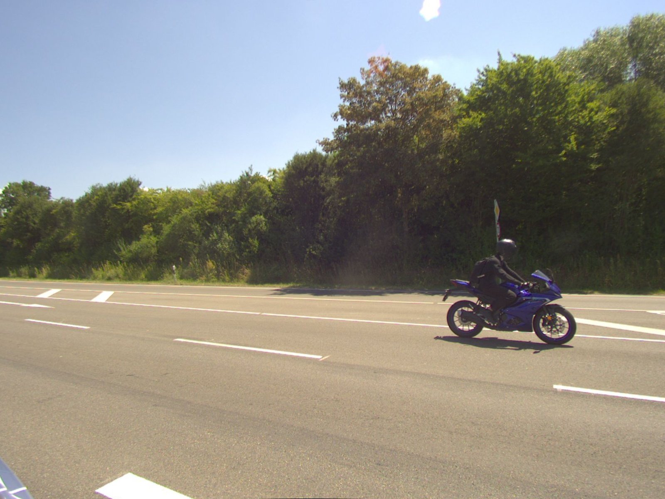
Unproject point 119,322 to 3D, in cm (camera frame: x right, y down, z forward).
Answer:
(-523, 174, 995)

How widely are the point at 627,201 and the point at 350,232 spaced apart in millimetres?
11900

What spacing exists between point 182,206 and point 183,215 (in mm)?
1442

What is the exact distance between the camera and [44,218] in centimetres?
4009

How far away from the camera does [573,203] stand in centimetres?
1711

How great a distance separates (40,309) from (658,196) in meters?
23.1

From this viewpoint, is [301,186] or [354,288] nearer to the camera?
[354,288]

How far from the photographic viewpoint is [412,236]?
21.1 meters

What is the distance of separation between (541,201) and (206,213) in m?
19.6

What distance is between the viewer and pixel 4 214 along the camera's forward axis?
4757 centimetres

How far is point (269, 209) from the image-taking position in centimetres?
2644

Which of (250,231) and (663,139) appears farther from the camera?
(250,231)

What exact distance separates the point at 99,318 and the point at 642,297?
1566 cm

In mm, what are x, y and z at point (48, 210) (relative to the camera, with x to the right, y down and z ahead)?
(-28440, -3766, 40146)

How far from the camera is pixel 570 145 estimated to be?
645 inches

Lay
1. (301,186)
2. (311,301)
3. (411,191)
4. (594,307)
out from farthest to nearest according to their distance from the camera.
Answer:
(301,186) > (411,191) > (311,301) > (594,307)

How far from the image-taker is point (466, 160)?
55.4ft

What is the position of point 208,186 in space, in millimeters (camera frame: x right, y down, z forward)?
(-10309, -5135, 34039)

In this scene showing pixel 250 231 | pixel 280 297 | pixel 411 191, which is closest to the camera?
pixel 280 297

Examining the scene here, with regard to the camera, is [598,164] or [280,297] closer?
[280,297]

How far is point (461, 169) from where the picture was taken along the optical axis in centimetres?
1928

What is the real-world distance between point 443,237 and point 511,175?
13.0ft

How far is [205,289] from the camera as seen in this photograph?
21351 mm
